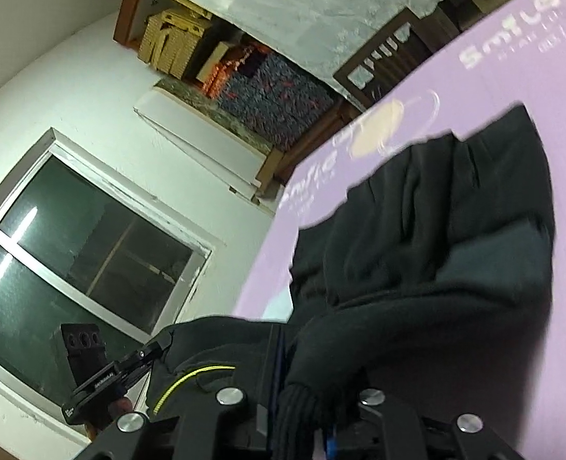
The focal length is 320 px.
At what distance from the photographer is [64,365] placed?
11.94 inches

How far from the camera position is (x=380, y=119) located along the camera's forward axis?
0.614m

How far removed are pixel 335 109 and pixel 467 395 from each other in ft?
4.466

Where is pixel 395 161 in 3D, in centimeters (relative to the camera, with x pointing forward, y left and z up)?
(37.1, -13.7, 8.7)

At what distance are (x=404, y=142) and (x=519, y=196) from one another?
285 millimetres

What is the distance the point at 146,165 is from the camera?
1.456 m

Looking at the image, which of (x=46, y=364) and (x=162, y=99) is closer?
(x=46, y=364)

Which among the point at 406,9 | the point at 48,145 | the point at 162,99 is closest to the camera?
the point at 406,9

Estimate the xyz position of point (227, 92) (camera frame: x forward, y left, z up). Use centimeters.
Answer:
(160.2, 30.4, 74.2)

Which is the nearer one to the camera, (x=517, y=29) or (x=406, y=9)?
(x=517, y=29)

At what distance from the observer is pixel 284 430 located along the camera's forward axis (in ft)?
0.242

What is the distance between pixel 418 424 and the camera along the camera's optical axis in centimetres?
6.2

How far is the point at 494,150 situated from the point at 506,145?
16mm

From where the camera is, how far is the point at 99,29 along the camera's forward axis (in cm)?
150.6

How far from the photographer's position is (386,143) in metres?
0.527

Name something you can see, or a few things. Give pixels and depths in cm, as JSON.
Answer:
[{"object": "jacket", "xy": [433, 238], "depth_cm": 26.6}]

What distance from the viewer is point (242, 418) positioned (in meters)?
0.074

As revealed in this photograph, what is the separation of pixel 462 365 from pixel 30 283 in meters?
1.590
